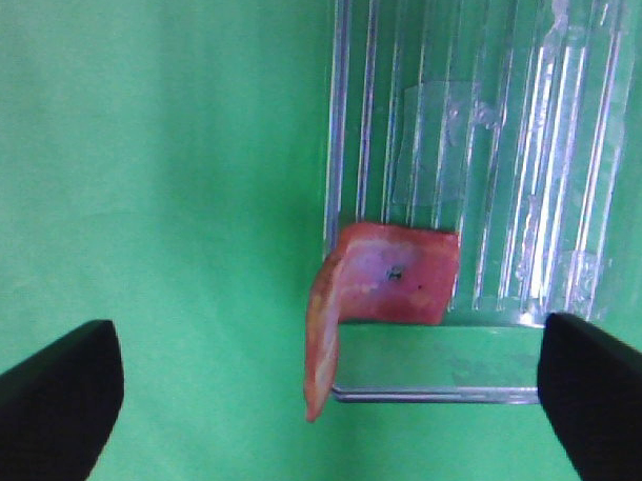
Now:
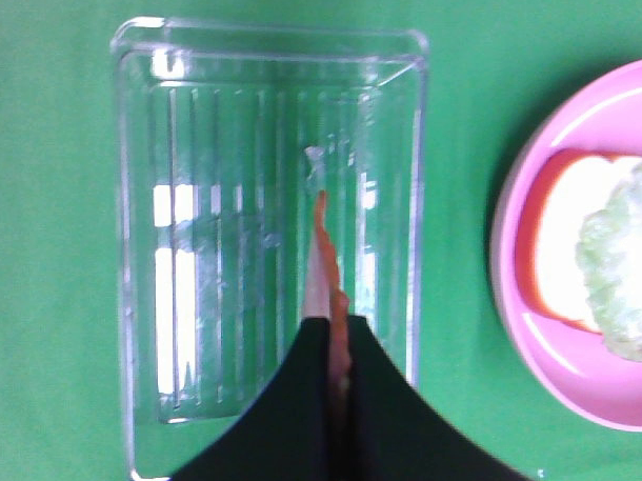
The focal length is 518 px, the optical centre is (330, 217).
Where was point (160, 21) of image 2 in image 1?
out of view
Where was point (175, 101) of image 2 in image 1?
out of view
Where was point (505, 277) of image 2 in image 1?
out of view
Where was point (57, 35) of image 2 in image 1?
out of view
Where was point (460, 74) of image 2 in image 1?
out of view
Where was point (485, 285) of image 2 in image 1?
out of view
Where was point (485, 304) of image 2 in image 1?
out of view
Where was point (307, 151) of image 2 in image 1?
out of view
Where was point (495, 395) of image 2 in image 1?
out of view
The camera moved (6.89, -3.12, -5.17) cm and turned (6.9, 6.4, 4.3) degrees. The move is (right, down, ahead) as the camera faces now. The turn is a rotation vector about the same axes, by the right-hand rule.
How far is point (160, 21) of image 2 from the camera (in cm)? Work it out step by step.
Same point in image 1: out of view, so can't triangulate
Depth ≈ 25.0 cm
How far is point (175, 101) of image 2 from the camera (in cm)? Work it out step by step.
Same point in image 1: out of view, so can't triangulate
Depth ≈ 25.9 cm
